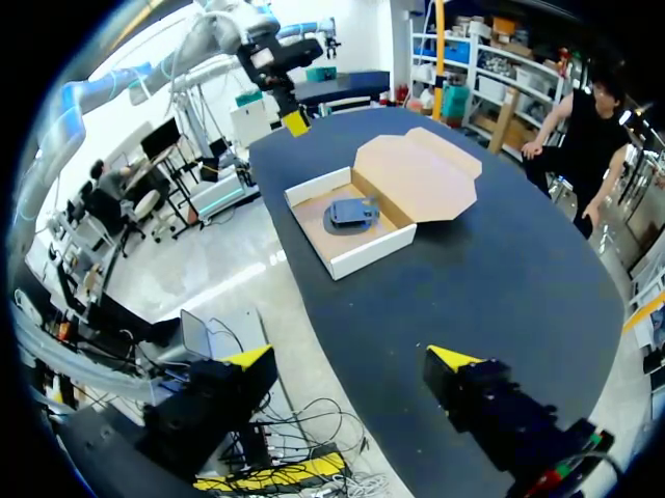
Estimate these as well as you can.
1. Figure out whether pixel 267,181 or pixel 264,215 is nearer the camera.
Pixel 267,181
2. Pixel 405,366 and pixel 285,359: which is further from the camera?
Pixel 285,359
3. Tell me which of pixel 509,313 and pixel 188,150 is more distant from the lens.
Pixel 188,150
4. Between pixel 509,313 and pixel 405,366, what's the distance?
About 18.3 centimeters
